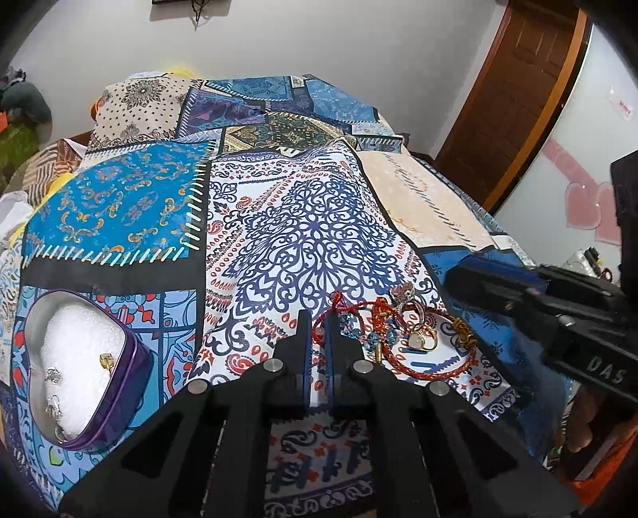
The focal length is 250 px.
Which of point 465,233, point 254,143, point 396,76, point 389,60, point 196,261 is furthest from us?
point 396,76

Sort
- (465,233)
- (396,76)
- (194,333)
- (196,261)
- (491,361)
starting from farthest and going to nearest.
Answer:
(396,76)
(465,233)
(196,261)
(194,333)
(491,361)

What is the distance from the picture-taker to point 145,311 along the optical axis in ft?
0.447

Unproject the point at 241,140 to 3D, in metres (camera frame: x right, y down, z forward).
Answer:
(-0.123, -0.183, 0.340)

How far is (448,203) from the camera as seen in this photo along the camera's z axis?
0.960ft

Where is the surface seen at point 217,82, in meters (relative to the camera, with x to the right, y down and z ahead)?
(-0.274, -0.470, 0.495)

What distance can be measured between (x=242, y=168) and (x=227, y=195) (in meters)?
0.045

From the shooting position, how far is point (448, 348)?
121 millimetres

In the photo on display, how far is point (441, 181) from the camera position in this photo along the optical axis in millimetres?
335

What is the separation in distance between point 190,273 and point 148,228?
6.4 cm

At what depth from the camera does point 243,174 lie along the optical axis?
0.795 ft

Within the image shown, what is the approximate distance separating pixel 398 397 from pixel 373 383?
10mm

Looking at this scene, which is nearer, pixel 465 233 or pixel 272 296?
pixel 272 296

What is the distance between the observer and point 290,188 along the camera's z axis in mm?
210

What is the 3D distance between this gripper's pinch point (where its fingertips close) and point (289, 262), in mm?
37

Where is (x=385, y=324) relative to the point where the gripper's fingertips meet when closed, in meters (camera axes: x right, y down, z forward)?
(0.037, 0.003, 0.000)

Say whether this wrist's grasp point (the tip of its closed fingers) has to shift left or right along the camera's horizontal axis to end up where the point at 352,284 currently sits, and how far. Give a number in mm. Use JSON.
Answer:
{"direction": "right", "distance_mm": 19}

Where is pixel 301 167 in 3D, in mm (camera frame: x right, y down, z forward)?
(-18, -87, 228)

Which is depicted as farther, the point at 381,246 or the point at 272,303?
the point at 381,246

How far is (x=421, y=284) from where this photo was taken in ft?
0.510

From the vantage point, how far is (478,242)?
0.237m

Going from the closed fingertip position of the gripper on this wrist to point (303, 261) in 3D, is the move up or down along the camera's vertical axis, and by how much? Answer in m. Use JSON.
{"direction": "up", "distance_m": 0.032}

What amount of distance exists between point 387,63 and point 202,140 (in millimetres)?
1537

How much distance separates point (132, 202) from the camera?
18.2 centimetres

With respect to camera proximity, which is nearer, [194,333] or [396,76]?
[194,333]

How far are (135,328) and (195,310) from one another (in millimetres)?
48

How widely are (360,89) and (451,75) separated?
86.0 centimetres
